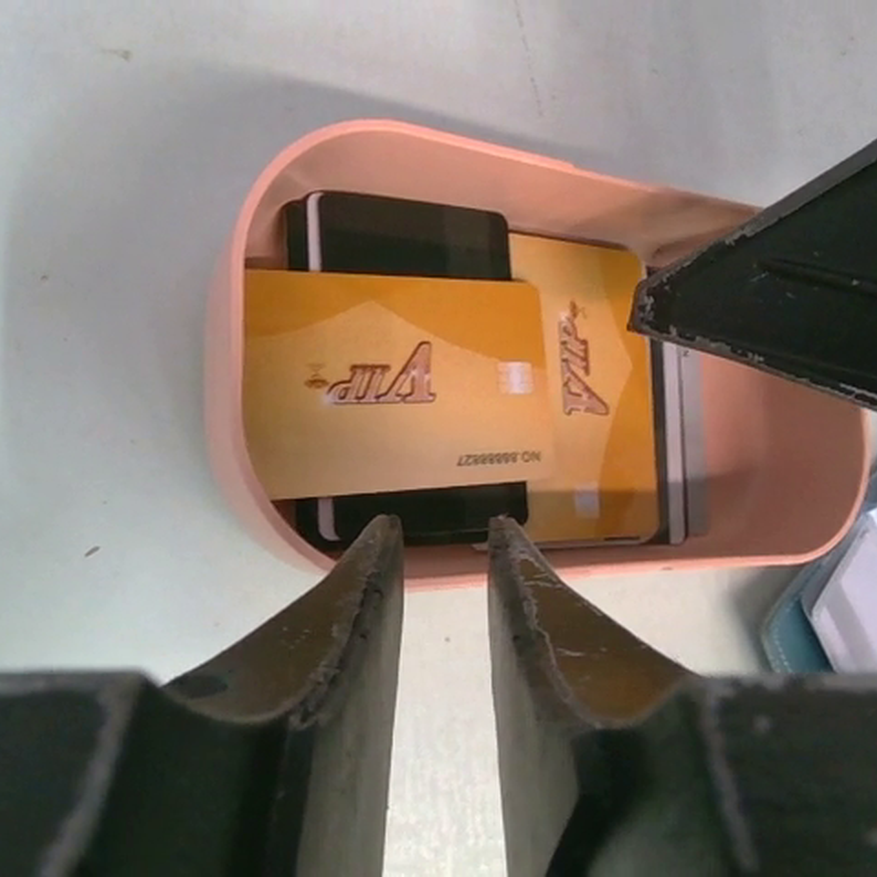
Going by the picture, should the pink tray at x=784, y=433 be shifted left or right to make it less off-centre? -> left
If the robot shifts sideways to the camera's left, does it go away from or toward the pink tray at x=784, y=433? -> away from
